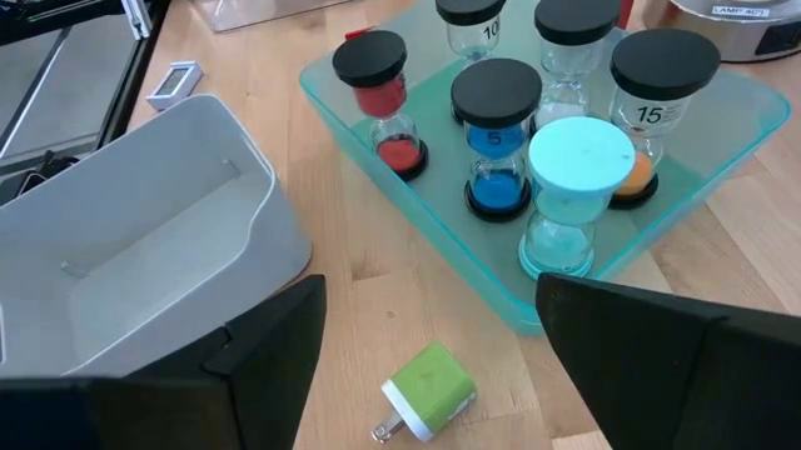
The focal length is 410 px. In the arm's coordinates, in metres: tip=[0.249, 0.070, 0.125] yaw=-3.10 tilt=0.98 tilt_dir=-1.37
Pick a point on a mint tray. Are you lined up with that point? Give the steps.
Mint tray: pixel (739, 111)
Spot straight below the gripper: (470, 388)
Offset right in the picture ≈ 0.166 m
Offset up in the picture ≈ 0.136 m
Picture right, in the arm's axes = (cos(yaw), sin(yaw)) = (cos(-3.10), sin(-3.10)) = (-0.999, -0.042)
Picture up, in the arm's axes = (-sin(yaw), cos(yaw)) = (0.042, -0.999)
Move = offset right · picture right + offset up · picture up = 0.166 · (-0.999, -0.042) + 0.136 · (0.042, -0.999) = (-0.160, -0.143) m
New position = tip + move = (0.249, 0.070) + (-0.160, -0.143) = (0.089, -0.073) m
Length of the move = √((-0.160)² + (-0.143)²) = 0.215 m
Lined up (within 0.02 m)? 0.215 ≥ 0.02, so no
